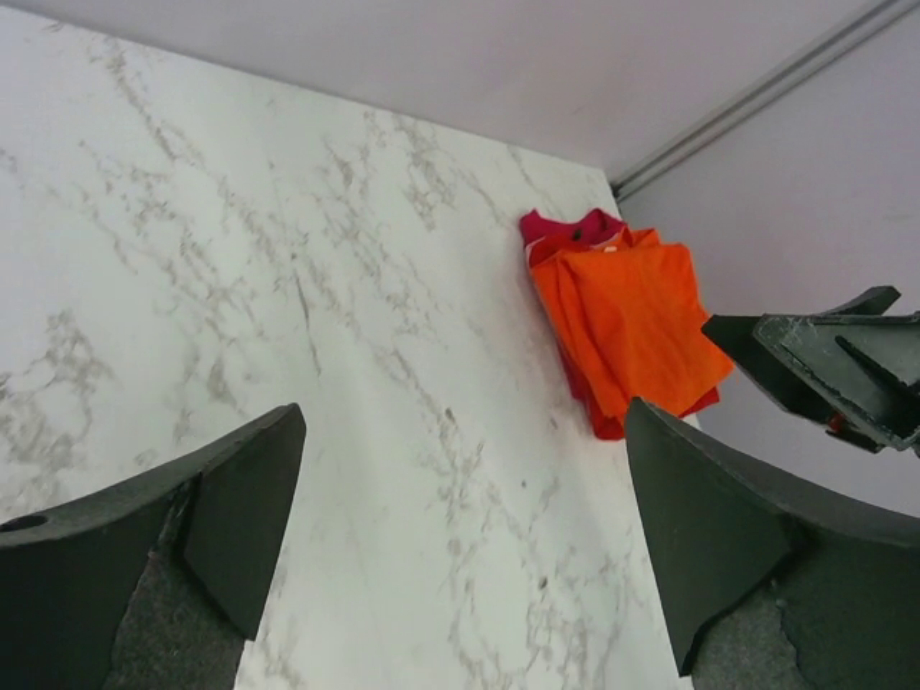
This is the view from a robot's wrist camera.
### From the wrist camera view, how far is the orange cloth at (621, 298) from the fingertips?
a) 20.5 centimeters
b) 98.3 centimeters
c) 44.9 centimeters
c)

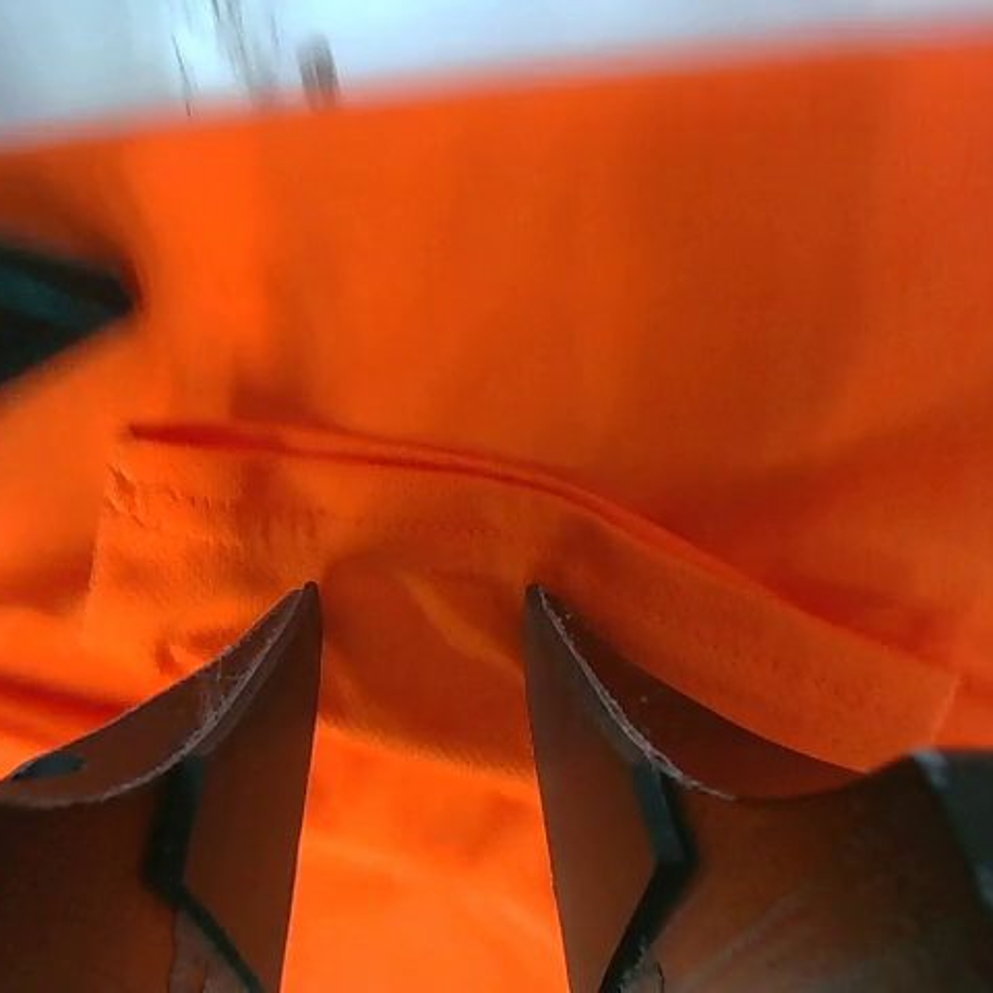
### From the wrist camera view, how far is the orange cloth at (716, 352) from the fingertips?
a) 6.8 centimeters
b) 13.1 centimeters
a)

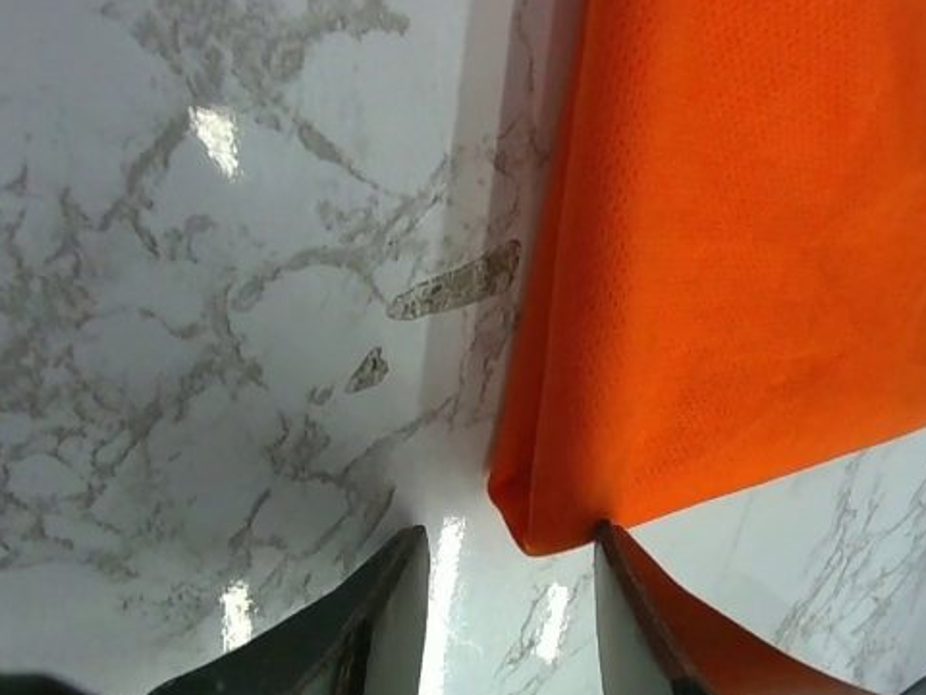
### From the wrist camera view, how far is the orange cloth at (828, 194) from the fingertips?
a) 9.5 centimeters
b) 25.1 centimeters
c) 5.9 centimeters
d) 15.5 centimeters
a)

